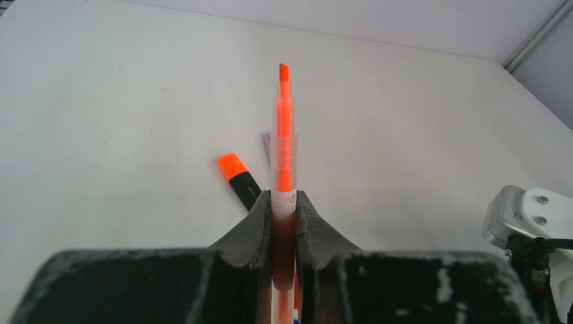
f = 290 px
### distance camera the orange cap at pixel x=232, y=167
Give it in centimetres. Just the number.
34.0

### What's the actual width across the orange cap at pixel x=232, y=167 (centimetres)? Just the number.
2.5

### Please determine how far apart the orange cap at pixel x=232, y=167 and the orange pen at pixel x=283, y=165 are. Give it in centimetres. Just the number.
23.7

